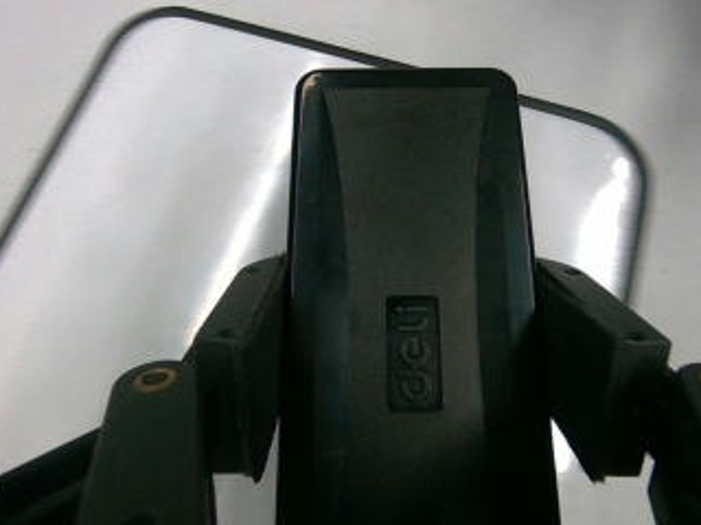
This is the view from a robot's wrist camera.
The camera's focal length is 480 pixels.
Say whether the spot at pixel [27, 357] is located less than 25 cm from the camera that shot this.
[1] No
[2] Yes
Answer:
2
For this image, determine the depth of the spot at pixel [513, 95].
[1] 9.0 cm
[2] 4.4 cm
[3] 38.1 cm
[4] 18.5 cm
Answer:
1
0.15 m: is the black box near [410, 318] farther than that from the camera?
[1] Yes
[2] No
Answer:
2
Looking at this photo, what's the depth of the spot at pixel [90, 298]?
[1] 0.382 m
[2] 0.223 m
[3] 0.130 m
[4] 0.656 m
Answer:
3
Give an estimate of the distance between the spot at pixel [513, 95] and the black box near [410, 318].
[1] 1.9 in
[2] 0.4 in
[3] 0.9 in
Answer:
1
